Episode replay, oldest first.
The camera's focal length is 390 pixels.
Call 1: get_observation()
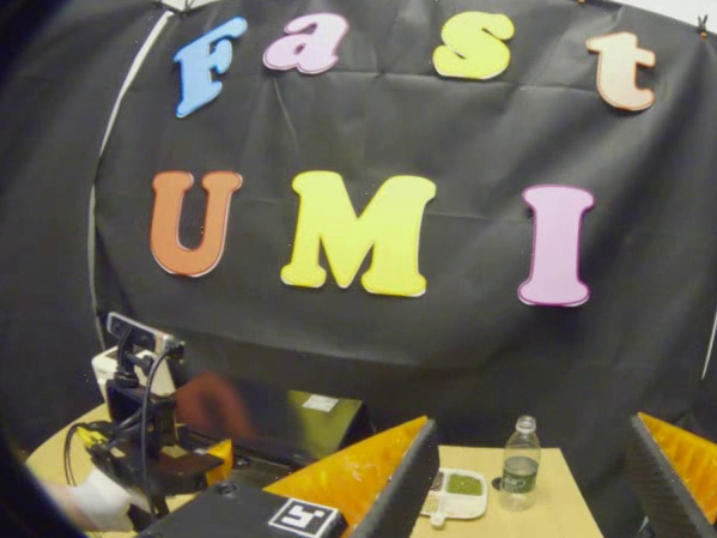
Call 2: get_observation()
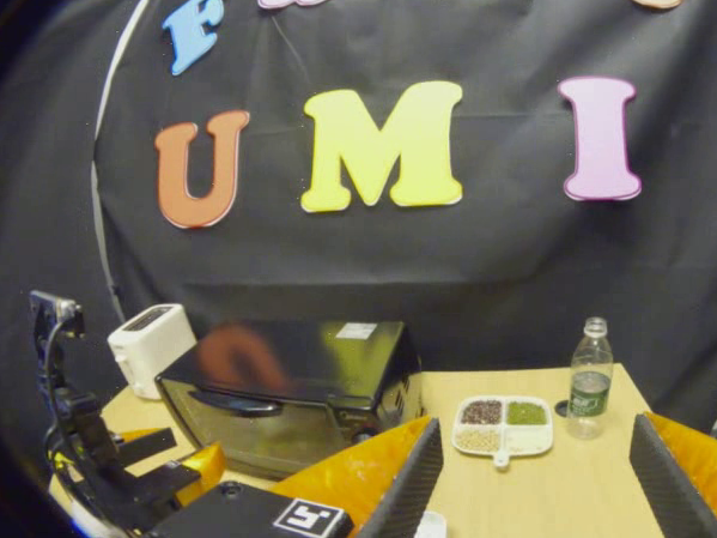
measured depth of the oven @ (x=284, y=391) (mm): 451
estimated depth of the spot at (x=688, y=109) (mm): 517
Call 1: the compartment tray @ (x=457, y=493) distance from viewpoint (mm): 572
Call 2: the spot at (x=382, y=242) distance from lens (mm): 812
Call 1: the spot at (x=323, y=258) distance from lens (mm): 912
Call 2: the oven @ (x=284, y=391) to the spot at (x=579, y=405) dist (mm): 415
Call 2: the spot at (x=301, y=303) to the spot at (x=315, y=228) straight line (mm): 190
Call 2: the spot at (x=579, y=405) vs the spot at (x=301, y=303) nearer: spot at (x=579, y=405)
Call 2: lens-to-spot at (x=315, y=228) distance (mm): 848
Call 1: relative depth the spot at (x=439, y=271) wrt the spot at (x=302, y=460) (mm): 354
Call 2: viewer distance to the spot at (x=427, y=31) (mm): 685
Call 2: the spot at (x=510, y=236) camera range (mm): 715
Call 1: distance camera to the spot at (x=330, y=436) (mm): 541
